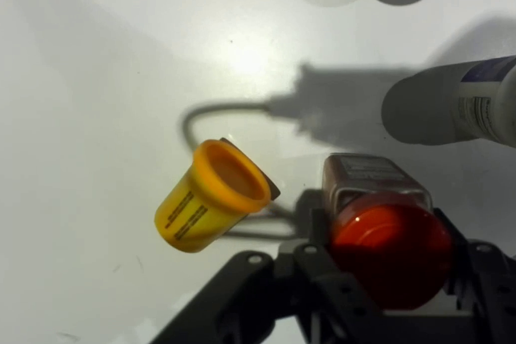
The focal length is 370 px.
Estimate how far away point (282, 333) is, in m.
0.270
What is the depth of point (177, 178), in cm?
24.0
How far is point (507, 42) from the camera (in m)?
0.217
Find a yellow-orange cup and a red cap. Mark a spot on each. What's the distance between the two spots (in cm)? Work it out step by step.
Yellow-orange cup: pixel (220, 192), depth ≈ 18.9 cm
Red cap: pixel (390, 247), depth ≈ 13.2 cm
Difference in the image plane ≈ 7.8 cm
Depth difference = 18.9 - 13.2 = 5.7 cm
Total distance = √(difference in the image plane² + depth difference²) = √(7.8² + 5.7²) = 9.7 cm
